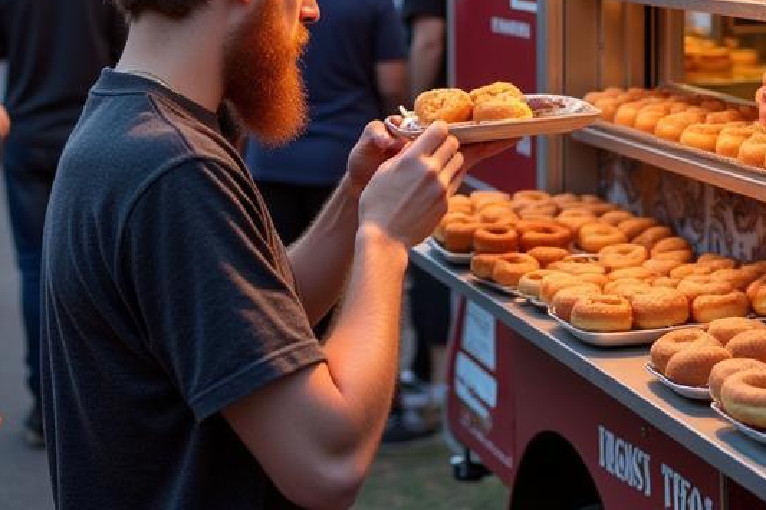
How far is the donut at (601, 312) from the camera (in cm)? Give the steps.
Opposite edges: (570, 312), (633, 312)
True span ≈ 14.5 cm
Span in pixels = 633 - 570 = 63 px
Focal length ≈ 1550 px
Distance from the camera = focal length * true span / span in pixels = 1550 * 14.5 / 63 = 356.7 cm
